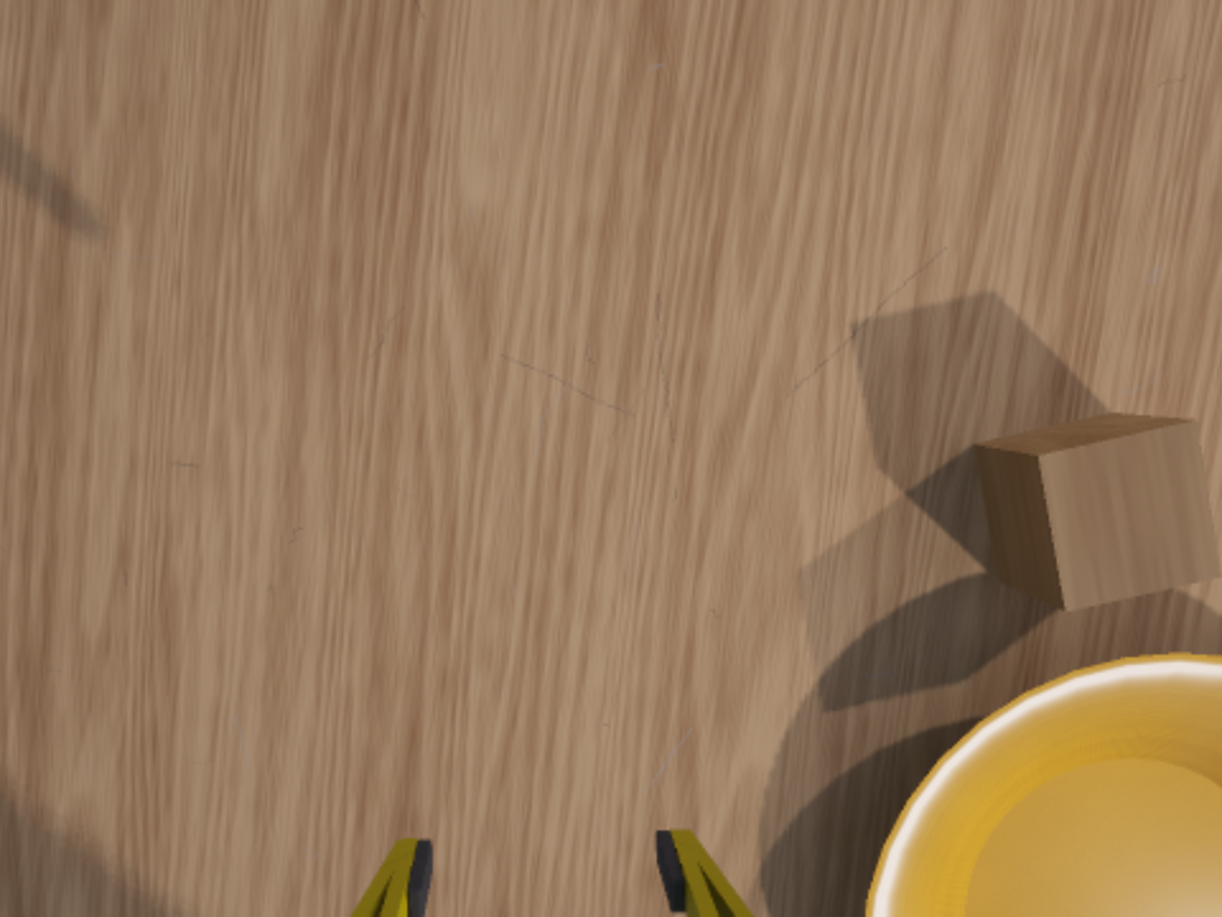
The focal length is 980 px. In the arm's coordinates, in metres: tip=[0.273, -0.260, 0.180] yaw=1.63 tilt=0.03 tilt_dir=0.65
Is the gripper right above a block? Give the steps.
Block: at (1098, 508)
Spot straight below the gripper: (528, 648)
Offset right in the picture ≈ 0.122 m
Offset up in the picture ≈ 0.035 m
Picture right, in the arm's axes = (cos(yaw), sin(yaw)) = (cos(1.63), sin(1.63)) = (-0.059, 0.998)
Picture up, in the arm's axes = (-sin(yaw), cos(yaw)) = (-0.998, -0.059)
Move = offset right × picture right + offset up × picture up = 0.122 × (-0.059, 0.998) + 0.035 × (-0.998, -0.059) = (-0.042, 0.120) m
Target = tip + move = (0.273, -0.260) + (-0.042, 0.120) = (0.231, -0.140) m
Length of the move = √((-0.042)² + 0.120²) = 0.127 m
Lined up (within 0.02 m)? 0.127 ≥ 0.02, so no
